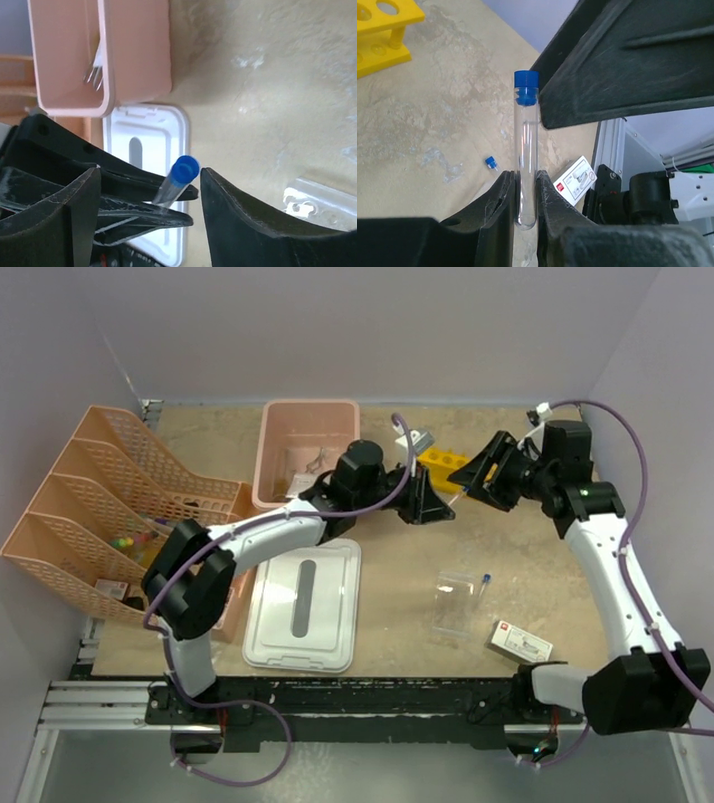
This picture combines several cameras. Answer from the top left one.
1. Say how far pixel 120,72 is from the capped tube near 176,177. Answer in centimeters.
~24.5 centimeters
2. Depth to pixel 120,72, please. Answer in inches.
Estimated at 13.8 inches.
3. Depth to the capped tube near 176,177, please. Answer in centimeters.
Somewhere near 13.7 centimeters.
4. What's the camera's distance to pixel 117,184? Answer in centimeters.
It's about 18.8 centimeters away.
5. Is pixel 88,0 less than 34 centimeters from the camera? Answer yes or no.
no
